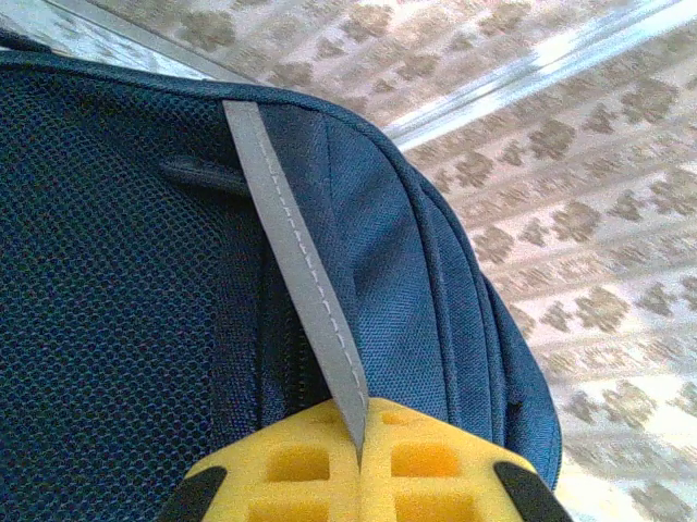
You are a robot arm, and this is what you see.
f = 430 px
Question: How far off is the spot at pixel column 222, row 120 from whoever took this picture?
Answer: About 11.2 centimeters.

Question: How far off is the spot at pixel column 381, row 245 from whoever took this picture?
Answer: About 12.5 centimeters.

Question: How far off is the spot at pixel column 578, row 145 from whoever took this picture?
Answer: About 66.4 centimeters.

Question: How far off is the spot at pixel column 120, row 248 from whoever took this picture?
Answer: About 10.9 centimeters.

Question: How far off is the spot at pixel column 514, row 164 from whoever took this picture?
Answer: About 72.0 centimeters.

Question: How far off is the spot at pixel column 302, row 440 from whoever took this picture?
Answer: About 7.2 centimeters.

